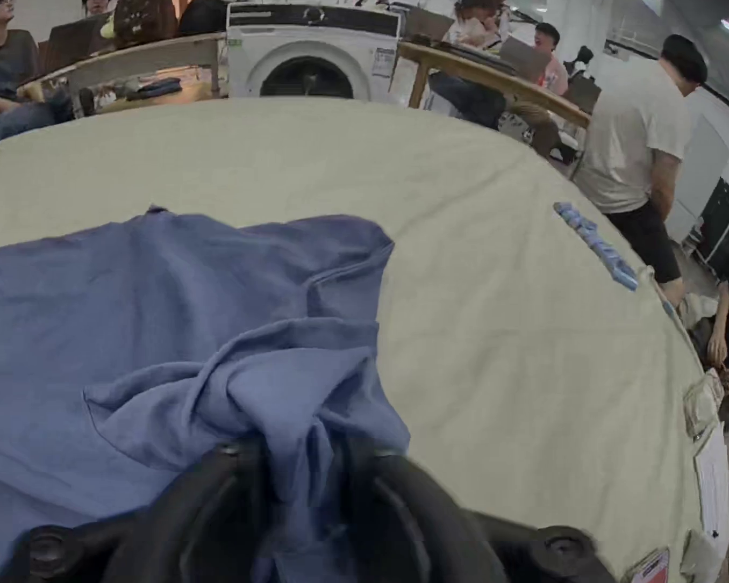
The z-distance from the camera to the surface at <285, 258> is 205 mm.
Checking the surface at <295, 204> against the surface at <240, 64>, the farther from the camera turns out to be the surface at <240, 64>.
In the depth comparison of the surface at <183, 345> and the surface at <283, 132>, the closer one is the surface at <183, 345>.
